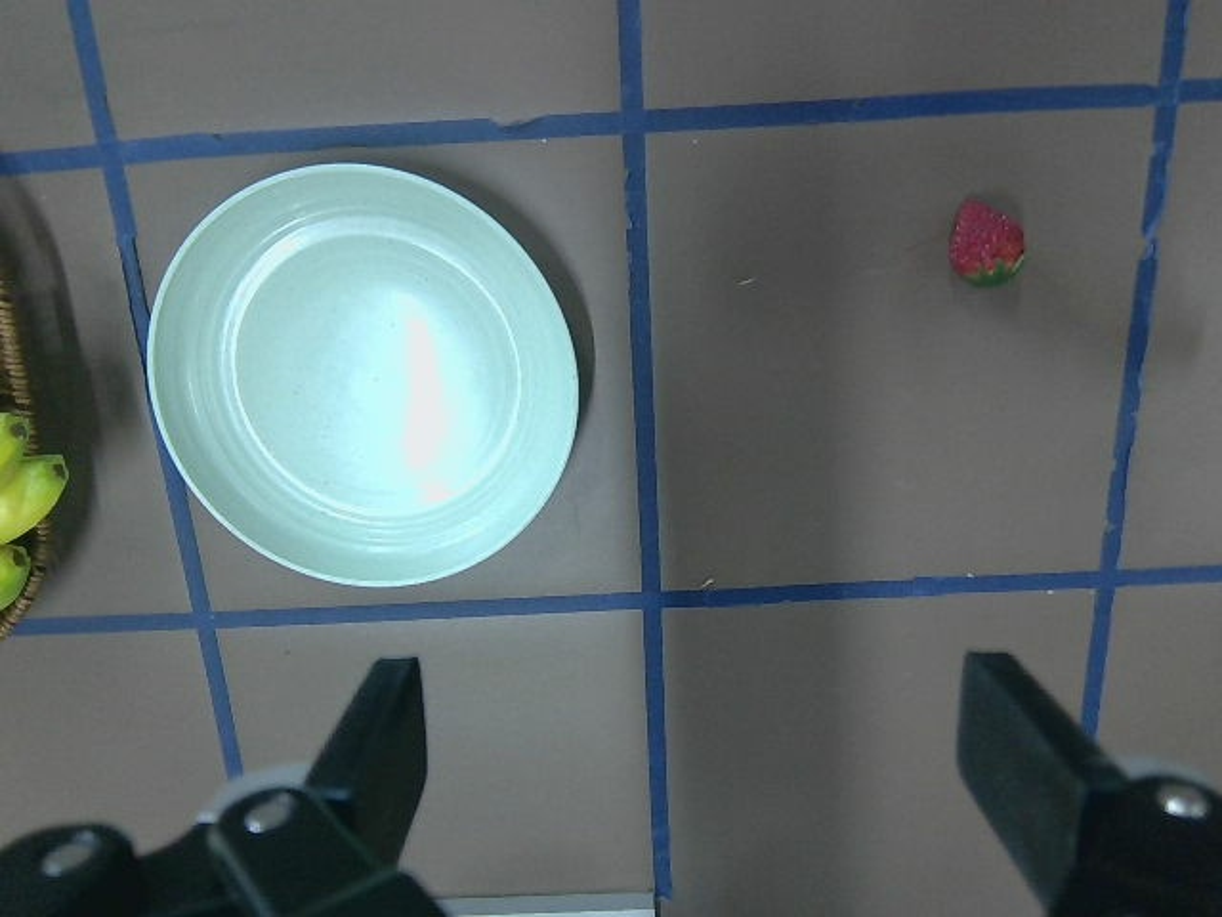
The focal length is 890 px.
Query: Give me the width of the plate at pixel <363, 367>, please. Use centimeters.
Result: 19.7 centimeters
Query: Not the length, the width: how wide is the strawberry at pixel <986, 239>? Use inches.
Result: I'd say 1.3 inches.
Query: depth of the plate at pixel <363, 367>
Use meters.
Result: 0.429 meters.
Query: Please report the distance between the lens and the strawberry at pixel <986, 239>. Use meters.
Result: Approximately 0.393 meters.
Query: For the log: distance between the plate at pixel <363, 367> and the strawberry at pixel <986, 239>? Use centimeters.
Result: Around 29.2 centimeters.
